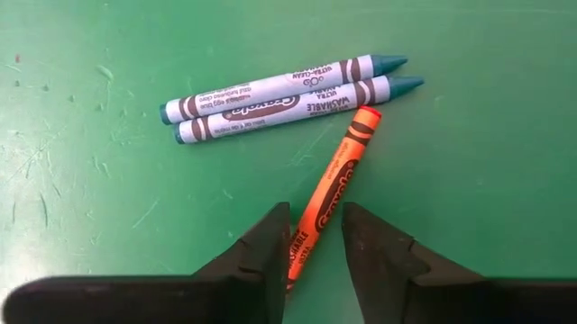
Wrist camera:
distance from camera to pixel (x=378, y=31)? Measure in meters. Number only.
=> 0.106
What's the straight distance from pixel (x=332, y=111) over to the orange crayon @ (x=329, y=191)? Measure in meters. Number only.
=> 0.028
Please verify whether the lens is less than 0.051 metres from the orange crayon @ (x=329, y=191).
=> no
Give the 3D distance separating pixel (x=527, y=166) and pixel (x=422, y=125). Measure in meters. Number only.
=> 0.039
How much distance lies between pixel (x=528, y=274) and pixel (x=425, y=154), point to point? Measure in meters. Number only.
=> 0.055
please estimate depth for pixel (x=332, y=111)
Measure in meters. Number only.
=> 0.103
